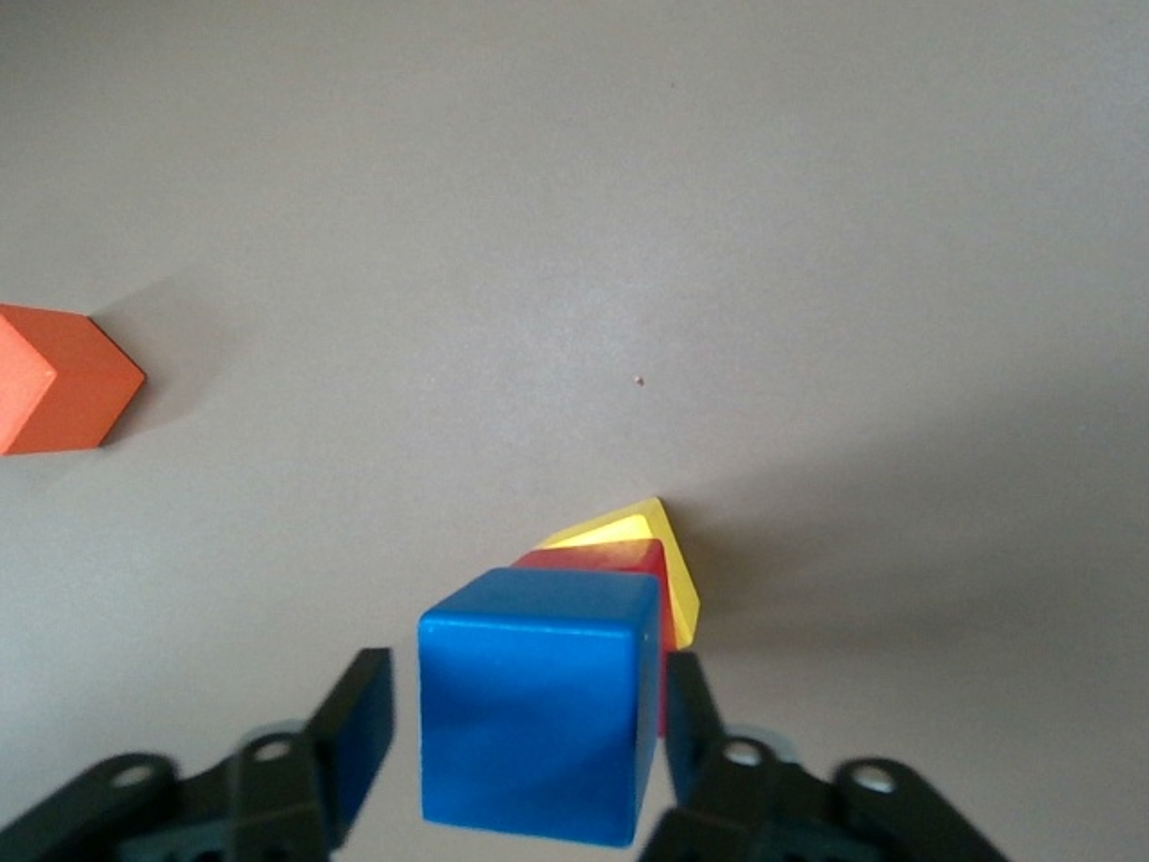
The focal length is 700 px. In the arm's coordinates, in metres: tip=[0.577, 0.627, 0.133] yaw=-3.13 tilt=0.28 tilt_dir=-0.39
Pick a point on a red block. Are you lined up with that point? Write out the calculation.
Red block: at (609, 561)
Spot straight below the gripper: (533, 686)
Gap right in the image: about 0.008 m
Gap up in the image: about 0.020 m
Image right, in the arm's axes = (cos(yaw), sin(yaw)) = (cos(-3.13), sin(-3.13)) = (-1.000, -0.012)
Image up, in the arm's axes = (-sin(yaw), cos(yaw)) = (0.012, -1.000)
Move = gap right * image right + gap up * image up = 0.008 * (-1.000, -0.012) + 0.020 * (0.012, -1.000) = (-0.008, -0.020) m
Target = tip + move = (0.577, 0.627) + (-0.008, -0.020) = (0.569, 0.607) m
Length of the move = sqrt((-0.008)^2 + (-0.020)^2) = 0.022 m
Lined up (within 0.02 m)? 0.022 >= 0.02, so no
